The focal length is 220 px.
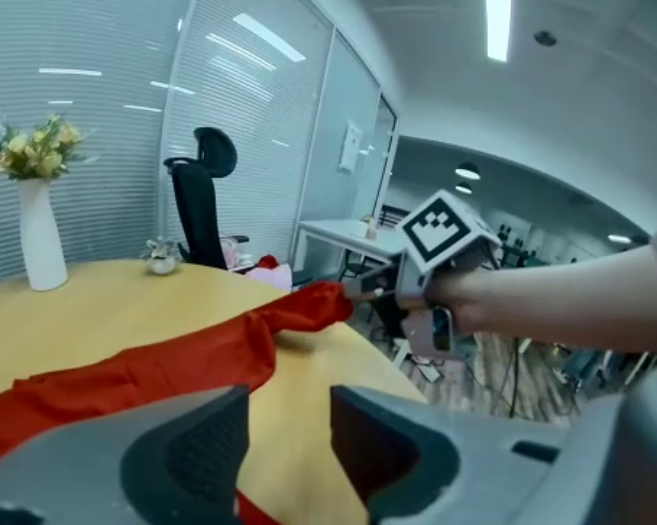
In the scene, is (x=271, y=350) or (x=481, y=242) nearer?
(x=481, y=242)

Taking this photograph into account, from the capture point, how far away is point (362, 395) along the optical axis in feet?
0.31

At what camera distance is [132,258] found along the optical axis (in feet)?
2.52

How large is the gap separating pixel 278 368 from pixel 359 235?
1293 mm

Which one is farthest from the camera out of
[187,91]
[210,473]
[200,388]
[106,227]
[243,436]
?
[187,91]

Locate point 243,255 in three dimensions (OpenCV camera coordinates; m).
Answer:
(-0.450, -0.043, 1.103)

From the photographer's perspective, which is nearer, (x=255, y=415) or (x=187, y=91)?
(x=255, y=415)

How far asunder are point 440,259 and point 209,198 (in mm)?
603

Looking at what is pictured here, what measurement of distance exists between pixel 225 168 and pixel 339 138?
1617mm

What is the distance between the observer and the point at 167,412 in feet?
0.19

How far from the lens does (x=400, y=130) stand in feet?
10.32

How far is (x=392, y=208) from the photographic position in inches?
141.76

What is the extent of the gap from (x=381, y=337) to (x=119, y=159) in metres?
2.14

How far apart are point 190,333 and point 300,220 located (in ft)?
5.30

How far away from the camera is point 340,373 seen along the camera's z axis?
1.028 ft

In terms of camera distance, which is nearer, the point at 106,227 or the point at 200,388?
the point at 200,388

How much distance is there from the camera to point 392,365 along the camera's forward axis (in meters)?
0.36

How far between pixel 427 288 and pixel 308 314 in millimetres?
176

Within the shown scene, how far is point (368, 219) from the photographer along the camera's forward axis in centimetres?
152.2

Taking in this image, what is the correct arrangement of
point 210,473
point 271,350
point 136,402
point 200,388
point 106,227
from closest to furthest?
point 210,473
point 136,402
point 200,388
point 271,350
point 106,227

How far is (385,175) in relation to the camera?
3.28 meters

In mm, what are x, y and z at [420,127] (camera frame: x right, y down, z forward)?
(1428, -2022, 2992)

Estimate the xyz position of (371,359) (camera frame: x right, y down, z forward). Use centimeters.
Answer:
(7.9, 16.9, 36.4)
